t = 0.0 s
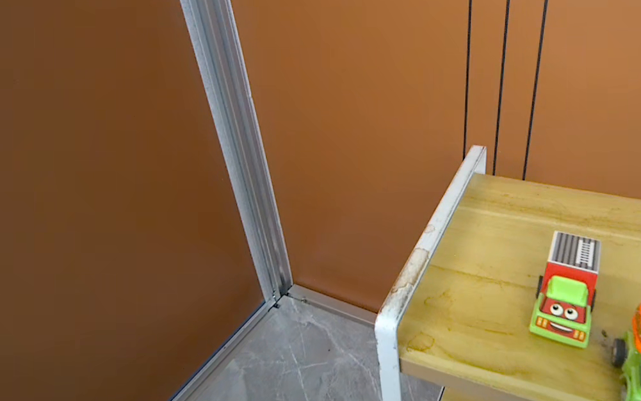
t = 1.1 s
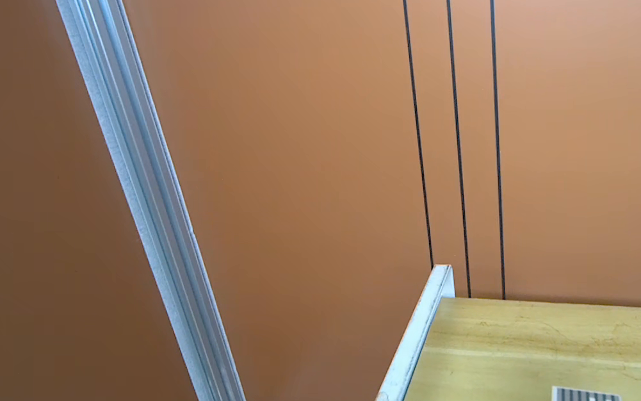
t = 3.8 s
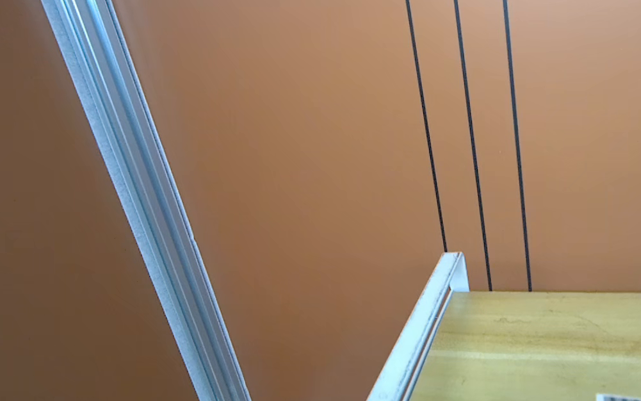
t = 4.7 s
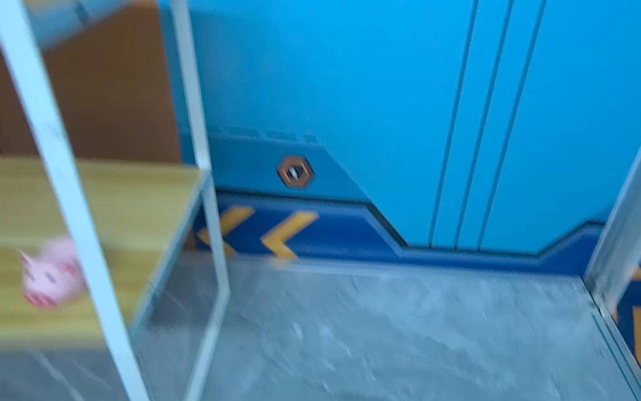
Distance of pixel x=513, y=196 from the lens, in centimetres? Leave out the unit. 54.7
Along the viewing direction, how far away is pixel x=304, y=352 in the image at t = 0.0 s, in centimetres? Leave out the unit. 66.5
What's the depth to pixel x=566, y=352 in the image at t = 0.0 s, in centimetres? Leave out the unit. 20.4
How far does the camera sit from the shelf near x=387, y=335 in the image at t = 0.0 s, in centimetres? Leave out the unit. 21.3
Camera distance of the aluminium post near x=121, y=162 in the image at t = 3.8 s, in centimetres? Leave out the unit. 52.5
